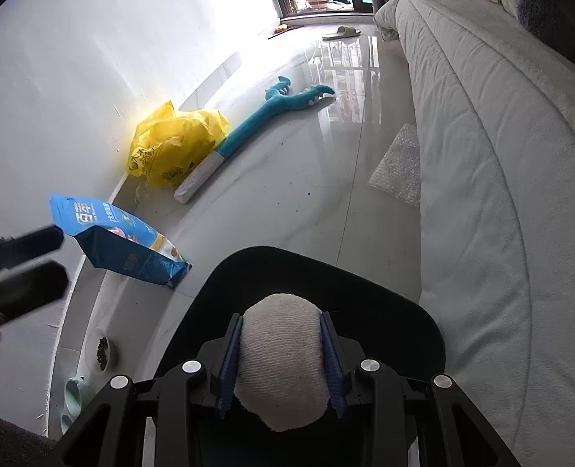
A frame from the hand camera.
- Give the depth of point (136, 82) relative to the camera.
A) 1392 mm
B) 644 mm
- B
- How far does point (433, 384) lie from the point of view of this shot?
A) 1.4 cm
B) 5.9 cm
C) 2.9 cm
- B
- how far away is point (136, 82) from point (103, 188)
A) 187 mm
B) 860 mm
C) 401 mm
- C
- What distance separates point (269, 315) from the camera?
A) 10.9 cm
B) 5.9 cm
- A
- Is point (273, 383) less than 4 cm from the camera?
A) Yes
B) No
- B
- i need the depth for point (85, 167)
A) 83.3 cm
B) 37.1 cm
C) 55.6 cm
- C
